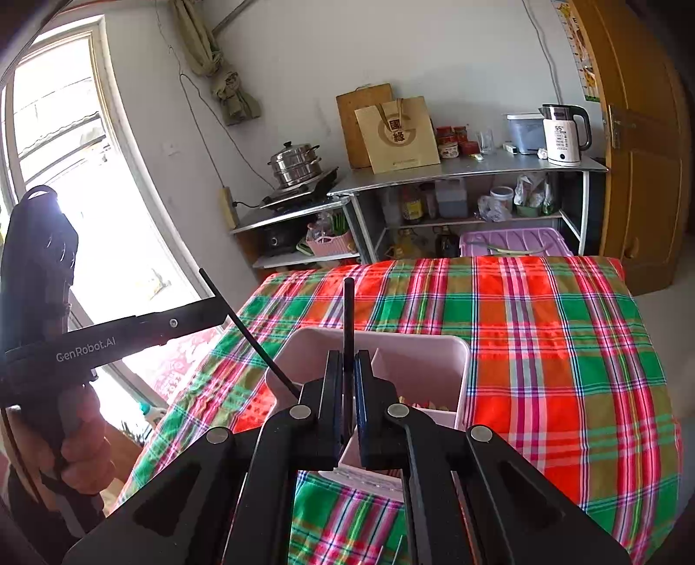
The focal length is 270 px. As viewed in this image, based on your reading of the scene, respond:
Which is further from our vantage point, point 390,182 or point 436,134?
point 436,134

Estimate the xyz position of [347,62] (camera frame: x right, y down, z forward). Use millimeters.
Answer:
(11, -1203, 1020)

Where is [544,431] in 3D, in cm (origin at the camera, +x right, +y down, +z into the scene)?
(20.1, 14.2, 18.7)

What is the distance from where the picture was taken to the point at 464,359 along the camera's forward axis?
0.157 metres

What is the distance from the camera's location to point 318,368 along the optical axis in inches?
9.31

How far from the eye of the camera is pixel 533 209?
1.039 m

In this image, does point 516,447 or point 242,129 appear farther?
point 242,129

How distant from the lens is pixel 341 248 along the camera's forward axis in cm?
122.4

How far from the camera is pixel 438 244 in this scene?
143.5 cm

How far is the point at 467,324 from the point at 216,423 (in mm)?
393

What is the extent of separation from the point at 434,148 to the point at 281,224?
88.1 centimetres

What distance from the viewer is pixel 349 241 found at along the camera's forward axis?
120.6cm

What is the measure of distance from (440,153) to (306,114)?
0.791m

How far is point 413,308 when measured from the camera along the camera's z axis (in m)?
0.401

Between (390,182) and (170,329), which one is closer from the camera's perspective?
(170,329)

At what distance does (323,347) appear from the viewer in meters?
0.232

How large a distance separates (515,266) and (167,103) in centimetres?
160.5

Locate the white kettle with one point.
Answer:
[561,137]
